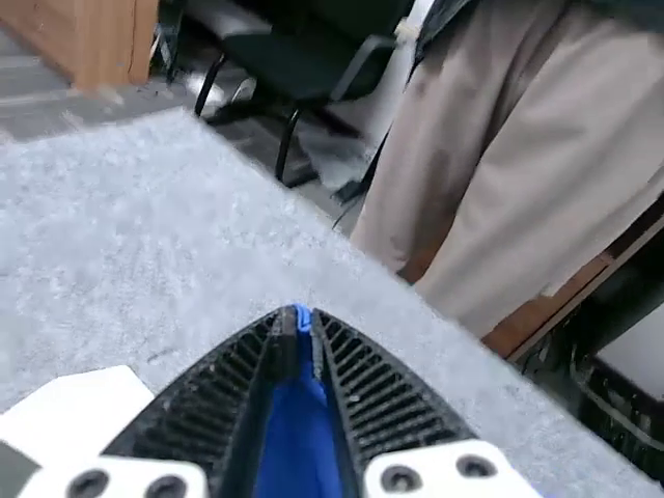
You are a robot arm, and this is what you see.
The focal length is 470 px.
Question: Give me the depth of the grey floor at pixel x=47, y=104. A rough figure will do.
Answer: 1599 millimetres.

Question: If you measured straight from the wooden panel at pixel x=100, y=36 to the grey floor at pixel x=47, y=104 with a ruler, what would you get? A rough figure will do.
Answer: 299 millimetres.

Question: How far back from the lens is the wooden panel at pixel x=100, y=36? A rough figure will do.
Answer: 1654 millimetres.

Question: Distance from the surface at x=175, y=353 to the surface at x=202, y=269? A rough figure will do.
Answer: 86 millimetres.

Question: How far away from the viewer does the surface at x=91, y=51 sit? A rough figure will do.
Answer: 1662 millimetres.

Question: For this image, determine the depth of the surface at x=202, y=269. A rough figure will do.
Answer: 398 millimetres.

Question: What's the depth of the surface at x=492, y=229 in this frame? A rough figure will do.
Answer: 615 millimetres.

